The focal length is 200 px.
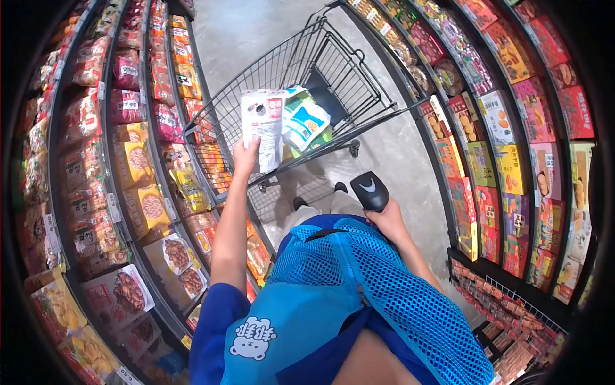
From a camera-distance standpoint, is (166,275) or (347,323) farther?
(166,275)

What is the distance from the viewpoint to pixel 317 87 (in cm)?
79.6

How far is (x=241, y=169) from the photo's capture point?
48.4 centimetres

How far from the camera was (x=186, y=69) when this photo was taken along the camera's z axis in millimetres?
1087

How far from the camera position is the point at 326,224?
0.45 m

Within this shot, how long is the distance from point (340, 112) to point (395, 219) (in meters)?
0.56

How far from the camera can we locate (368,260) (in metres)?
0.28

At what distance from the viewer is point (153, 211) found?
0.54 m

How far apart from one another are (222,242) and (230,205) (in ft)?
0.31

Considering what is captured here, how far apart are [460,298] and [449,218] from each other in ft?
2.55

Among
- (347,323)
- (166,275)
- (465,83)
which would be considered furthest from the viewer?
(465,83)

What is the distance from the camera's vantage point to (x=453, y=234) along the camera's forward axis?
1.28m

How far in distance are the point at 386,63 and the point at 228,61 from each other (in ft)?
4.16

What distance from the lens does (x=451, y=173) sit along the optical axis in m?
1.11

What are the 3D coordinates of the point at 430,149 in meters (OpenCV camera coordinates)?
(0.969, -0.304, 1.275)

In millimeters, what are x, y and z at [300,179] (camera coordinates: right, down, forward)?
(-36, -66, 1387)

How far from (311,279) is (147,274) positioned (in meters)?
0.49

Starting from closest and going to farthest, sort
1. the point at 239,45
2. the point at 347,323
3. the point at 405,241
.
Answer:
the point at 347,323 → the point at 405,241 → the point at 239,45

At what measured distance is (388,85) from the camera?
133.1 cm

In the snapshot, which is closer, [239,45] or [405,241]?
[405,241]

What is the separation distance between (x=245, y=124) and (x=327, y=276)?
424mm

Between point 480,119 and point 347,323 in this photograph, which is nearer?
point 347,323

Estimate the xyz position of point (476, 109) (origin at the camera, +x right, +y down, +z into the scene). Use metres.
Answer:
(0.926, -0.430, 0.683)
